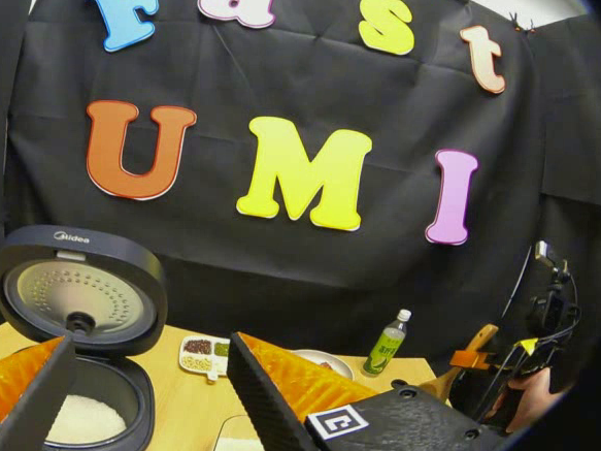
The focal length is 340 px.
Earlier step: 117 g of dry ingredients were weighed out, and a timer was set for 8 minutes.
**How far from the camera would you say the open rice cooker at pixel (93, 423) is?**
~323 mm

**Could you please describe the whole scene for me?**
A wooden table stands in front of a black cloth backdrop decorated with large colourful letters. On the table are an open dark rice cooker, a small white tray with compartments and a bottle with a green label. Gripper jaws with orange pads are in the foreground, and a hand with another device is visible at the right.

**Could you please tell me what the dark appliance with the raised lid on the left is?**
It is a rice cooker with its lid open.

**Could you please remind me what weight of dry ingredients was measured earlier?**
The dry ingredients weighed 117 g.

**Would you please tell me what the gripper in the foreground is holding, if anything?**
Nothing that can be seen.

